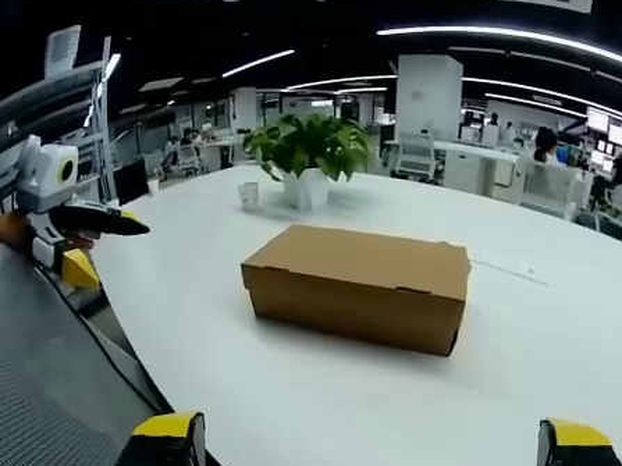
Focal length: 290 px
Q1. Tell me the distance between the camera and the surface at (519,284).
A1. I'd say 0.45 m.

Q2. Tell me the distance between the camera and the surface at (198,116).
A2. I'd say 6.19 m.

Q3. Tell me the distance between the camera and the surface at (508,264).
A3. I'd say 0.52 m.

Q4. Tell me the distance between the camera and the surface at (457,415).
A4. I'd say 0.23 m.

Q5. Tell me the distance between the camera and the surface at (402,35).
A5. I'd say 4.02 m.

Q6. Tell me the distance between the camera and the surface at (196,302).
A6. I'd say 0.49 m.

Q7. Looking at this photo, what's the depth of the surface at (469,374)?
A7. That's 0.28 m.

